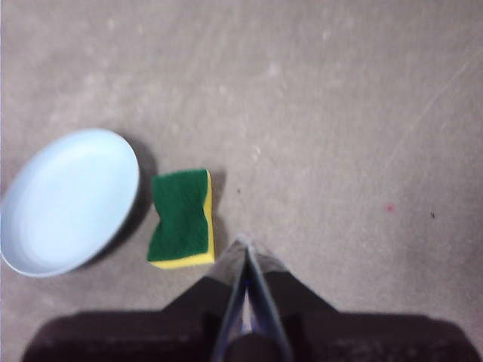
<question>How much do the fingers need to go left or right to get in line with the cloth @ (179, 219)?
A) right: 0.07 m B) left: 0.07 m</question>
<answer>B</answer>
<question>Along the approach vector, what's the offset from the TCP to the cloth @ (179, 219)?
A) 0.08 m B) 0.13 m C) 0.20 m</question>
<answer>C</answer>
